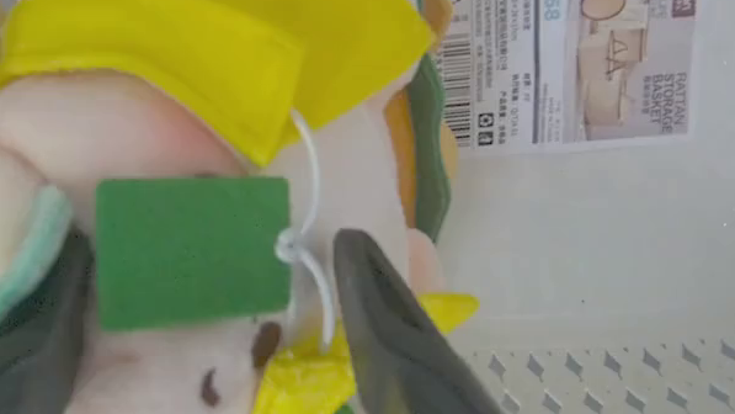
For this image, determine the depth of the spot at pixel (683,233).
Answer:
Estimated at 238 millimeters.
From this vantage point, how far off is the spot at pixel (603,94)?
Answer:
It's about 225 millimeters away.
what is distance of the spot at pixel (568,354) to the camera
Answer:
Its depth is about 236 millimeters.
Say whether the spot at pixel (666,325) is located less than 370 millimeters from the camera that shot this.
Answer:
Yes
